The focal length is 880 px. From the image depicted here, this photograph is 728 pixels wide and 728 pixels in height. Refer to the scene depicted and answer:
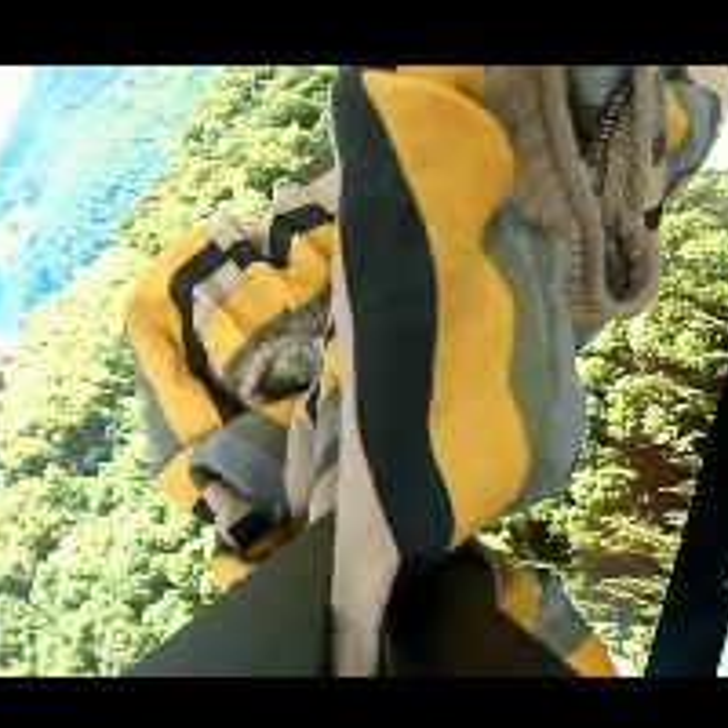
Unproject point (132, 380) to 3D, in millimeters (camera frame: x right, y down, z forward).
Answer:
(-143, 10, 539)

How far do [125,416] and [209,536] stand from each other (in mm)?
92

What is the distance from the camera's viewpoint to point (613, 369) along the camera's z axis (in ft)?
1.66

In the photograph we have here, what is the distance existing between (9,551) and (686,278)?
0.44 m

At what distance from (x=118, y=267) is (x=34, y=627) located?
0.749 feet

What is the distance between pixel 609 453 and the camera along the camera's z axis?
497 millimetres

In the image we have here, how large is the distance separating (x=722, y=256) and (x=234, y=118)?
30.8cm

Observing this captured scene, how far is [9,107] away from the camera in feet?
1.95

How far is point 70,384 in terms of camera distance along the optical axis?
54.7 centimetres

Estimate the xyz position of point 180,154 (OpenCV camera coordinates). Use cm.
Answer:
(-11.8, -13.5, 56.4)

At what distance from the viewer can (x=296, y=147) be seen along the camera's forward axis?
54.2cm

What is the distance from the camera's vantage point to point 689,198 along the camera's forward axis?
51.5cm

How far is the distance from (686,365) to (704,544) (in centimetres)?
10.0

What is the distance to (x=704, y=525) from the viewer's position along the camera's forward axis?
483mm

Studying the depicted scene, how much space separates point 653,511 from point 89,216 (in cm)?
39.2

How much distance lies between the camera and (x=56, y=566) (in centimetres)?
52.5

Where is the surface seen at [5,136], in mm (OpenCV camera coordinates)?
(-243, -154, 589)

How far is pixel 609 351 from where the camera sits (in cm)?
50.8
